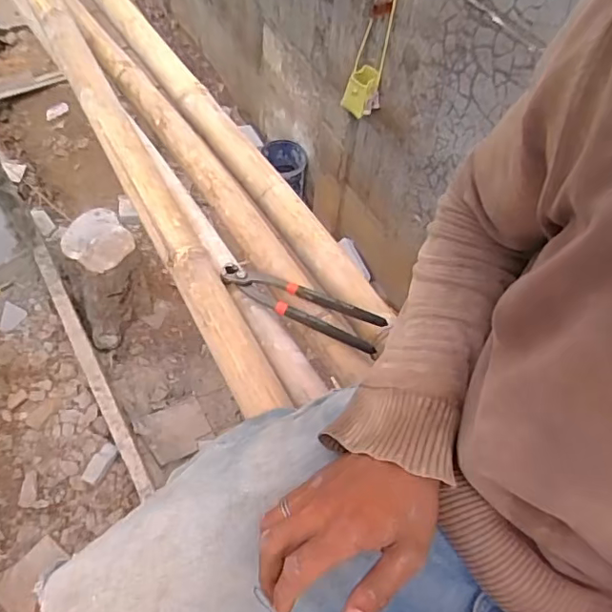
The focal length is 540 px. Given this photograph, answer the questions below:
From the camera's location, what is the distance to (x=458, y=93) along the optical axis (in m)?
1.980

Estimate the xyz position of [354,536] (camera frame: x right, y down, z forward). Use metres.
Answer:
(0.032, 0.152, 0.353)

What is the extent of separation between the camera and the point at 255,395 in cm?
62.9

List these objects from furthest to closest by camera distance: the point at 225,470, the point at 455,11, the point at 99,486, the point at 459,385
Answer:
the point at 99,486 > the point at 455,11 > the point at 225,470 > the point at 459,385

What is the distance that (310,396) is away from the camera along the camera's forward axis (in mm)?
649

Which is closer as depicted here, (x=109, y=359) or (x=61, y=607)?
(x=61, y=607)

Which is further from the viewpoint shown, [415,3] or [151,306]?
[151,306]

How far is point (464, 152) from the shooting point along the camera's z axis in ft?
6.780

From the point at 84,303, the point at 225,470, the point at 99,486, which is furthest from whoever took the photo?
the point at 84,303

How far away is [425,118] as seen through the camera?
2.204m

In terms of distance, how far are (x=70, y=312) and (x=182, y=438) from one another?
85.1cm

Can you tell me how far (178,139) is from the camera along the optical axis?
0.808m

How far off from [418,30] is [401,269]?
1.186 metres

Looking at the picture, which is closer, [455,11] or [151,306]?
[455,11]

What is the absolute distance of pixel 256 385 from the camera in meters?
0.630

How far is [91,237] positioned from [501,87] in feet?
6.314

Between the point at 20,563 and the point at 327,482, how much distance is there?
2.285 meters

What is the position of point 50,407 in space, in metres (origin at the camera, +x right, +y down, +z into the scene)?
(-1.232, 0.489, 2.582)

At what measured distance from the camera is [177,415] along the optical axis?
2716mm

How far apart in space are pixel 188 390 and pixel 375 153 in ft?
5.012

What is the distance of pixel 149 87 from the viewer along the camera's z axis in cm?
86.8

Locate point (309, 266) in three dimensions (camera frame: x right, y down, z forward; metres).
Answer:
(0.005, -0.055, 0.749)

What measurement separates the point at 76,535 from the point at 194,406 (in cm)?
77.3
